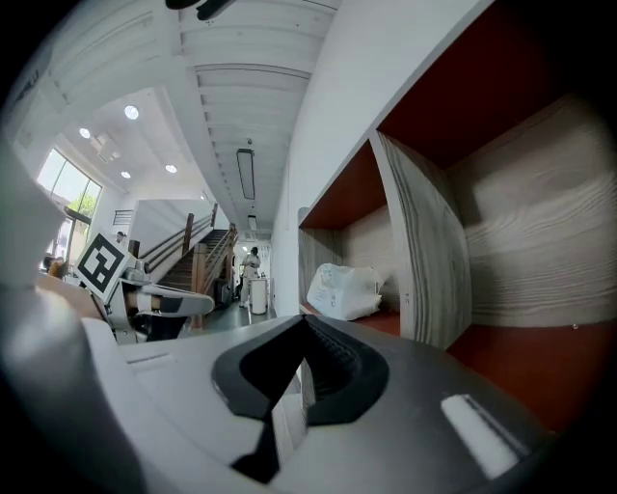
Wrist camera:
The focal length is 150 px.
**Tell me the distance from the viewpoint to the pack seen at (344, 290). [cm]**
About 21.4 centimeters

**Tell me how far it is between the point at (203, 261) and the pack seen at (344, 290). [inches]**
About 93.5 inches

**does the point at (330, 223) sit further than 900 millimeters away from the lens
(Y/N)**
N

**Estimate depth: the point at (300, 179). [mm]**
About 1031 millimeters

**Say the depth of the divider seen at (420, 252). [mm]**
About 87 millimeters

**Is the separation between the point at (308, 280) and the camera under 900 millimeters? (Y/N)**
Y

